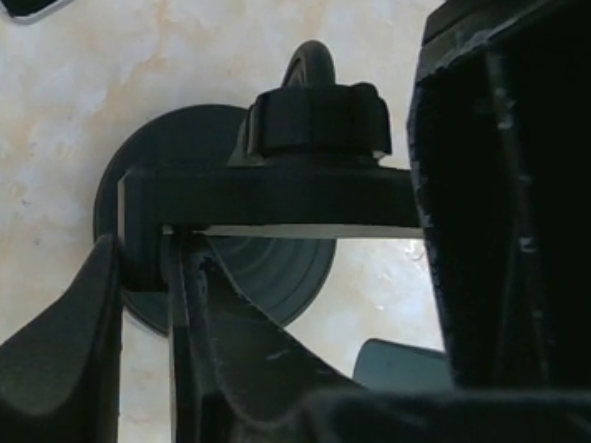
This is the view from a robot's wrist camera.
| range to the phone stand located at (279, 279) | 33.5 cm |
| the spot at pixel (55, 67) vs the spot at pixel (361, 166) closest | The spot at pixel (361, 166) |
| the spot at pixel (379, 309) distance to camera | 35.2 cm |
